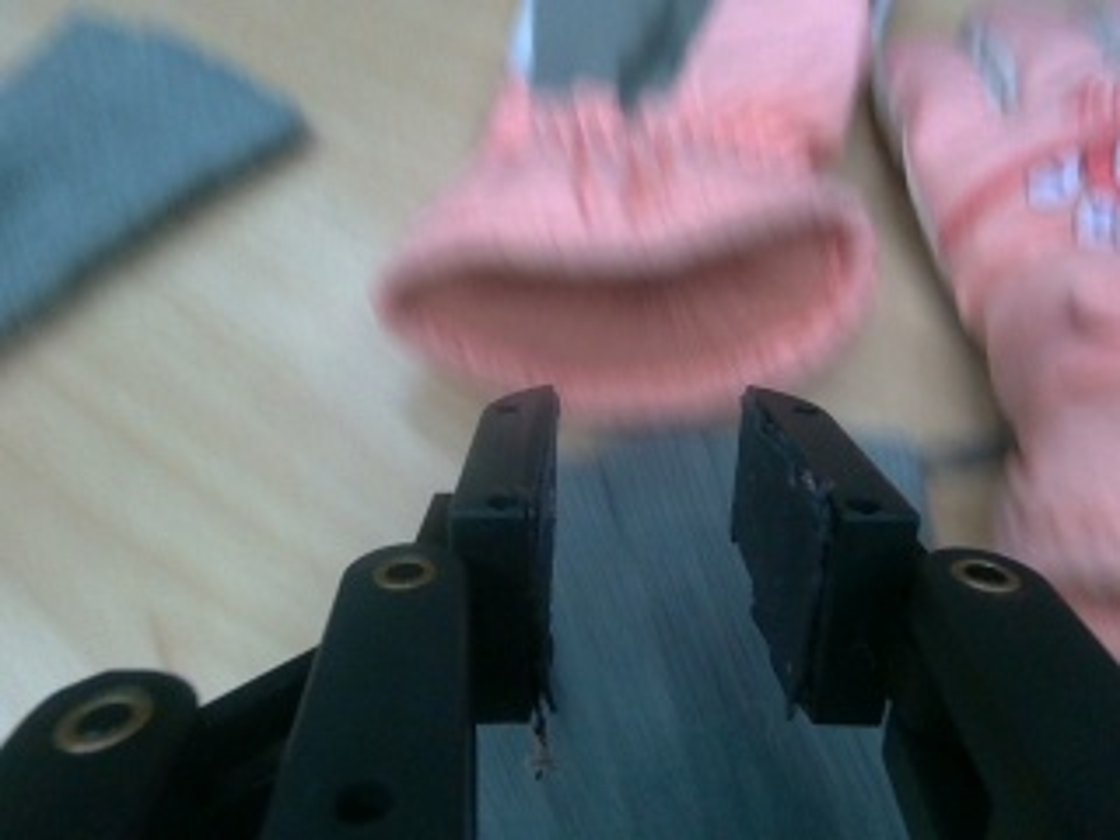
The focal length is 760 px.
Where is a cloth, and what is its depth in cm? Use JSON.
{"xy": [684, 761], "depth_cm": 13.3}
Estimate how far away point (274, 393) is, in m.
0.178
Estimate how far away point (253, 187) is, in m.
0.210
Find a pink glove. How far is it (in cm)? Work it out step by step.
Pixel: (631, 267)
Endpoints: (422, 219), (859, 206)
Size in the image = sqrt((859 - 422)**2 + (219 - 206)**2) = 437 px
Actual size ~ 8.7 cm
Depth = focal length * actual size / size in the image = 760 * 8.7 / 437 = 15.1 cm
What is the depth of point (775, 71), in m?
0.174
